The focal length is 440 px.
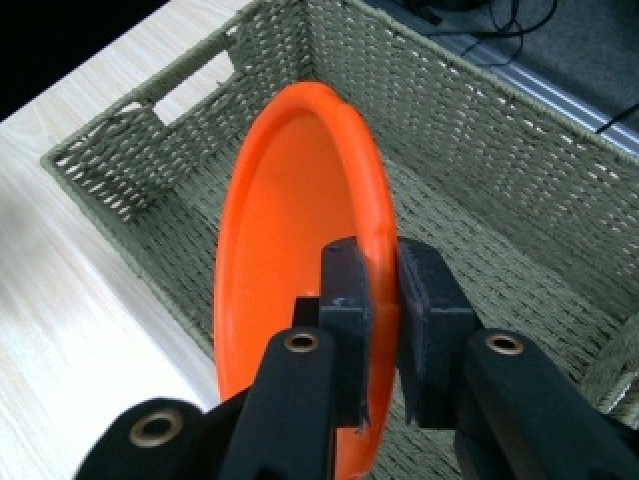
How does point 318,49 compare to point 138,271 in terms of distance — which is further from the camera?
point 318,49

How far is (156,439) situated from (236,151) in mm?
405

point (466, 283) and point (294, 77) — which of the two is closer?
point (466, 283)

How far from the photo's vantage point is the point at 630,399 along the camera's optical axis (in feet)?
0.695

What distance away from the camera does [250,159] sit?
0.729 ft

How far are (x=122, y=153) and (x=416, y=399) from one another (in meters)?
0.349

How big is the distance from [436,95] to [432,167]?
0.075m

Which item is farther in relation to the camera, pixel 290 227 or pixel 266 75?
pixel 266 75

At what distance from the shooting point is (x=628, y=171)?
0.266 meters

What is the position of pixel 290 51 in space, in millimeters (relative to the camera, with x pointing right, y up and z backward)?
(-28, 182, -419)

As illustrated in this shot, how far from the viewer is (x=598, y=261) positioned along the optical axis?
1.121 ft

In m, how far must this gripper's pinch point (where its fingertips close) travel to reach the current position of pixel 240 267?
0.143

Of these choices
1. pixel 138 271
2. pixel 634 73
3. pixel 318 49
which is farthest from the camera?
pixel 634 73

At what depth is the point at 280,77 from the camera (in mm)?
433

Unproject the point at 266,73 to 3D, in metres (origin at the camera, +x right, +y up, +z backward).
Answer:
(-0.050, 0.160, -0.416)

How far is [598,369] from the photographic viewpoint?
29.8cm

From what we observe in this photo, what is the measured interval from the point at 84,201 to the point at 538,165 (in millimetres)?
327

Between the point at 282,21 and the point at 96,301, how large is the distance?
30.4cm

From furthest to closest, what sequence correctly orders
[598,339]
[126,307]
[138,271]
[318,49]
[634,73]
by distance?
1. [634,73]
2. [318,49]
3. [126,307]
4. [598,339]
5. [138,271]

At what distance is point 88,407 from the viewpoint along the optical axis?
364 mm

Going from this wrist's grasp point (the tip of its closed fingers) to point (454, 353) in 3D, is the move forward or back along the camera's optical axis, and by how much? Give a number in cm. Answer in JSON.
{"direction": "back", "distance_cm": 3.8}

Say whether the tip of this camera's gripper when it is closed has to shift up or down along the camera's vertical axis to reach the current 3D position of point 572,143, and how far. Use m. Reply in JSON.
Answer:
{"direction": "up", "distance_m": 0.071}

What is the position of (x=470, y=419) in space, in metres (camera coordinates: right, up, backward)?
(0.024, -0.029, -0.069)

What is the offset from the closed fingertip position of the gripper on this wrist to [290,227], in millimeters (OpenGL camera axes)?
(-26, 13, -100)

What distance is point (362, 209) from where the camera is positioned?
0.342 feet

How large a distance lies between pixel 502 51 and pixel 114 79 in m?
1.241

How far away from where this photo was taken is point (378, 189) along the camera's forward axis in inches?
4.17
